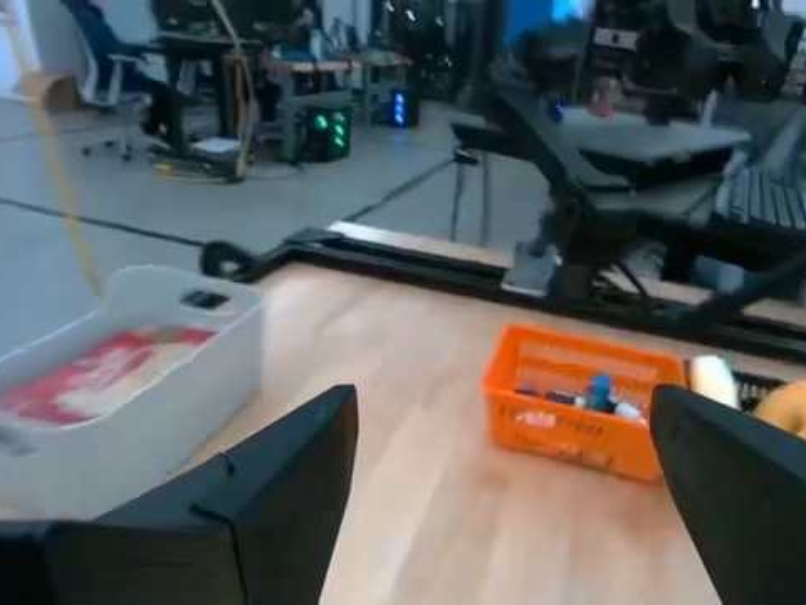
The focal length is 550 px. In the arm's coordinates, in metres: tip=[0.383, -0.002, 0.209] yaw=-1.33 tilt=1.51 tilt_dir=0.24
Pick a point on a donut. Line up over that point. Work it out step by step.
Donut: pixel (805, 409)
Where the gripper would land: below the image
Offset right in the image ~ 0.263 m
Offset up in the image ~ 0.243 m
Image right, in the arm's axes = (cos(yaw), sin(yaw)) = (cos(-1.33), sin(-1.33)) = (0.238, -0.971)
Image up, in the arm's axes = (-sin(yaw), cos(yaw)) = (0.971, 0.238)
Move = offset right * image right + offset up * image up = 0.263 * (0.238, -0.971) + 0.243 * (0.971, 0.238) = (0.299, -0.198) m
New position = tip + move = (0.383, -0.002) + (0.299, -0.198) = (0.682, -0.200) m
Distance to move = sqrt(0.299**2 + (-0.198)**2) = 0.359 m
Lined up before the move (within 0.02 m)? 0.359 >= 0.02, so no
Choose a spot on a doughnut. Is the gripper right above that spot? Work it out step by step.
Doughnut: pixel (711, 378)
Where the gripper would land: below the image
Offset right in the image ~ 0.190 m
Offset up in the image ~ 0.250 m
Image right, in the arm's axes = (cos(yaw), sin(yaw)) = (cos(-1.33), sin(-1.33)) = (0.238, -0.971)
Image up, in the arm's axes = (-sin(yaw), cos(yaw)) = (0.971, 0.238)
Move = offset right * image right + offset up * image up = 0.190 * (0.238, -0.971) + 0.250 * (0.971, 0.238) = (0.288, -0.125) m
New position = tip + move = (0.383, -0.002) + (0.288, -0.125) = (0.671, -0.127) m
Distance to move = sqrt(0.288**2 + (-0.125)**2) = 0.314 m
Lined up (within 0.02 m)? 0.314 >= 0.02, so no
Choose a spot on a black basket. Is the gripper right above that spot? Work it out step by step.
Black basket: pixel (756, 387)
Where the gripper would land: below the image
Offset right in the image ~ 0.259 m
Offset up in the image ~ 0.299 m
Image right, in the arm's axes = (cos(yaw), sin(yaw)) = (cos(-1.33), sin(-1.33)) = (0.238, -0.971)
Image up, in the arm's axes = (-sin(yaw), cos(yaw)) = (0.971, 0.238)
Move = offset right * image right + offset up * image up = 0.259 * (0.238, -0.971) + 0.299 * (0.971, 0.238) = (0.352, -0.180) m
New position = tip + move = (0.383, -0.002) + (0.352, -0.180) = (0.735, -0.182) m
Distance to move = sqrt(0.352**2 + (-0.180)**2) = 0.395 m
Lined up (within 0.02 m)? 0.395 >= 0.02, so no
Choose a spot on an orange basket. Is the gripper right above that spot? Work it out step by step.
Orange basket: pixel (543, 362)
Where the gripper would land: below the image
Offset right in the image ~ 0.086 m
Offset up in the image ~ 0.336 m
Image right, in the arm's axes = (cos(yaw), sin(yaw)) = (cos(-1.33), sin(-1.33)) = (0.238, -0.971)
Image up, in the arm's axes = (-sin(yaw), cos(yaw)) = (0.971, 0.238)
Move = offset right * image right + offset up * image up = 0.086 * (0.238, -0.971) + 0.336 * (0.971, 0.238) = (0.347, -0.004) m
New position = tip + move = (0.383, -0.002) + (0.347, -0.004) = (0.730, -0.006) m
Distance to move = sqrt(0.347**2 + (-0.004)**2) = 0.347 m
Lined up (within 0.02 m)? 0.347 >= 0.02, so no
